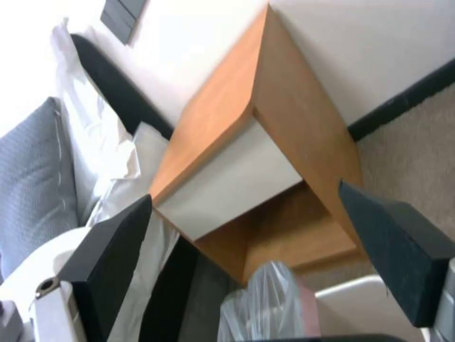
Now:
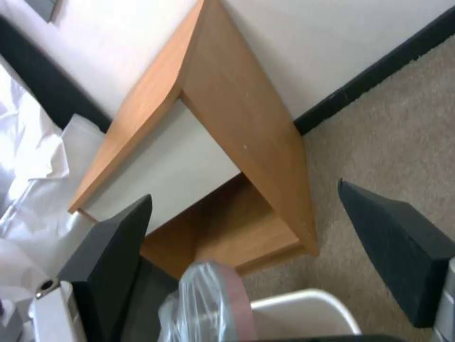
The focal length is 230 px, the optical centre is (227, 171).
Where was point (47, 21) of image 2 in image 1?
[124, 44]
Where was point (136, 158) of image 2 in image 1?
[207, 165]
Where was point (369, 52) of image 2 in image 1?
[435, 55]
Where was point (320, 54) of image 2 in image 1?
[379, 60]
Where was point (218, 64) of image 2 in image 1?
[280, 78]
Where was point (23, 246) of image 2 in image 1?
hidden
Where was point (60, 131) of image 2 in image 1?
[132, 137]
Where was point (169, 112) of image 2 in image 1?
[241, 126]
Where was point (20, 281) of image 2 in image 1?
hidden
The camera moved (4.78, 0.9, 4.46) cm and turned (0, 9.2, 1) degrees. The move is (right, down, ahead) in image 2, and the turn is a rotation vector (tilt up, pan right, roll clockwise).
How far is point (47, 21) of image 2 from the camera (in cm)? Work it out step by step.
Same point in image 1: (124, 44)
Lens distortion: small, but non-square pixels can throw off triangulation
Estimated depth ≈ 62.0 cm
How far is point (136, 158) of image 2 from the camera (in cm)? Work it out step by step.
Same point in image 1: (207, 165)
Lens distortion: small
Corrected for the turn = (207, 165) rotated by (0, -9.2, -1) degrees = (169, 166)
Shift in x = 169 - 136 = 33 px
Pixels from centre = 169 - 227 = -58 px
Depth = (focal length × move right - pixels from centre × move ahead) / shift = (230 × 4.78 - (-58) × 4.46) / 33 = (1099.4 - (-258.68)) / 33 = 1358.08 / 33 = 41.2 cm
